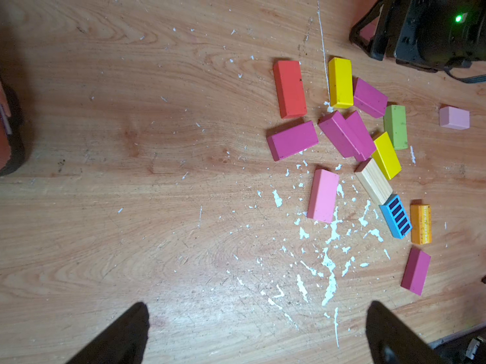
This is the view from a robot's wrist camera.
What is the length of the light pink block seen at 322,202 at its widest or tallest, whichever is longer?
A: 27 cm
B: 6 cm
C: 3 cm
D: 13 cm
B

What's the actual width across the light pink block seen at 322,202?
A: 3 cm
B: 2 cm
A

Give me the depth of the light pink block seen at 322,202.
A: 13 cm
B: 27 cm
B

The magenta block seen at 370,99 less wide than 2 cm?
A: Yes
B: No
B

